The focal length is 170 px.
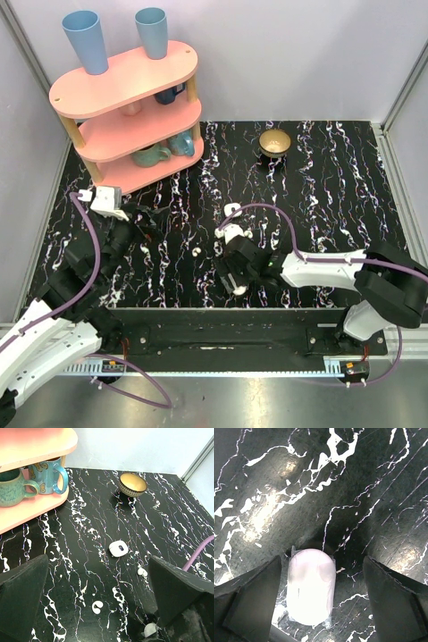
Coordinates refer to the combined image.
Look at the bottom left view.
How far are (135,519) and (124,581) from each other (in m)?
0.243

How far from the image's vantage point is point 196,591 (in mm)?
79

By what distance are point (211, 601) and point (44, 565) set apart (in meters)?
0.115

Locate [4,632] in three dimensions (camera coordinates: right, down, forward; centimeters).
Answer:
(-4.9, 4.6, 8.0)

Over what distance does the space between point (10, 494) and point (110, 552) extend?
0.984ft

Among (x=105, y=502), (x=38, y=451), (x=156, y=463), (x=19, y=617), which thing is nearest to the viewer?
(x=19, y=617)

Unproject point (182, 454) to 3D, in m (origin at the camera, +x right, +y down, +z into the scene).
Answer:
(0.354, -0.382, 0.831)

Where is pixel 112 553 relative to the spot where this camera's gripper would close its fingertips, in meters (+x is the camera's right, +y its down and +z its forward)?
(0.023, 0.031, 0.340)

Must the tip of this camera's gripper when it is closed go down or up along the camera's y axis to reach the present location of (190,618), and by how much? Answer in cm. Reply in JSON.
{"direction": "down", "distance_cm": 1.9}

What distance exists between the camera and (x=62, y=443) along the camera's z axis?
40.7 cm

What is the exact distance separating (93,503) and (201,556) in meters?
0.415

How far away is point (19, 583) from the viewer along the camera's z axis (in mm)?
95

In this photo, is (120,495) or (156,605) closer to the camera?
(156,605)

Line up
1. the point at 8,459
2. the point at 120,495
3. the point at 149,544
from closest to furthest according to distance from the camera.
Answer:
the point at 8,459
the point at 149,544
the point at 120,495

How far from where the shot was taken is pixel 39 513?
478 mm

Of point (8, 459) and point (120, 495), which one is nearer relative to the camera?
point (8, 459)

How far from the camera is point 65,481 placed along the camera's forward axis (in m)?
0.461

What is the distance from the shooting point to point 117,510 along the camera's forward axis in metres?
0.620

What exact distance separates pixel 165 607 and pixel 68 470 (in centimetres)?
66.1

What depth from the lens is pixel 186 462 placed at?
0.887 metres

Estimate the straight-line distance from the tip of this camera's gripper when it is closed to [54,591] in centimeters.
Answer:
28.5

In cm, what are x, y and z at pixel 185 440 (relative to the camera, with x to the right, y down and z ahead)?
(34.4, -41.5, 77.1)

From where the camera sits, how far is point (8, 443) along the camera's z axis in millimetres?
342

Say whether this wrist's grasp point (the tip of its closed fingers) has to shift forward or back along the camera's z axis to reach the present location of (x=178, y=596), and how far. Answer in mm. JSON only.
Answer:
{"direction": "back", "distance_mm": 54}

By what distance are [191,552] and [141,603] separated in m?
0.286

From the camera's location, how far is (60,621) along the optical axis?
0.357 metres

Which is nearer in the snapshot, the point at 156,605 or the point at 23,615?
the point at 23,615
